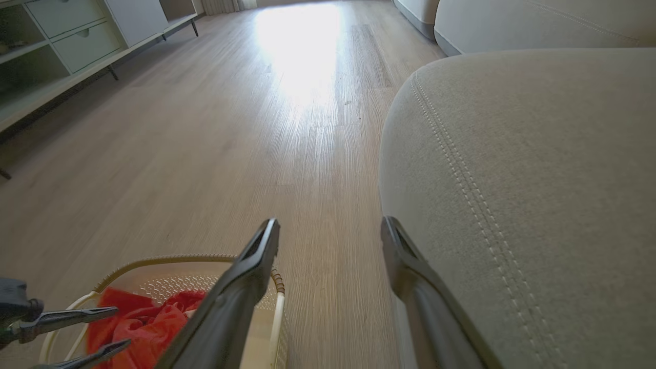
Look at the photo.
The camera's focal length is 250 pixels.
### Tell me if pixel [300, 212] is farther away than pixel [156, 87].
No.

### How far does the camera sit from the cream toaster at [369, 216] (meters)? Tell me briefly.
I can't tell, because I don't see any cream toaster.

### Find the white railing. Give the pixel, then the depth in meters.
There isn't a white railing in this view.

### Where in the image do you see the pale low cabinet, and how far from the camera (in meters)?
[77, 41], 1.058 m

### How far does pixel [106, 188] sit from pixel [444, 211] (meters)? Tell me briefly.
The actual distance between pixel [444, 211] and pixel [106, 188] is close to 0.932 m.

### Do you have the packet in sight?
No.

